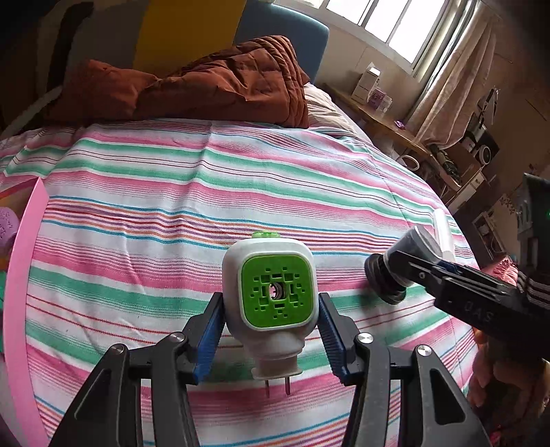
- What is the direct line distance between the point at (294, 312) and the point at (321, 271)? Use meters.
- 0.099 m
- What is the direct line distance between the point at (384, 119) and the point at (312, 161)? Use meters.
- 0.865 m
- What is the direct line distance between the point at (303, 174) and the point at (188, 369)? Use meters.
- 0.259 m
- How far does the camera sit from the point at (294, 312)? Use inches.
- 3.8 in
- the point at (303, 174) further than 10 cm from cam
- Yes
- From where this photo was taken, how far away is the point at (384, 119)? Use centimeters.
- 81.0 cm
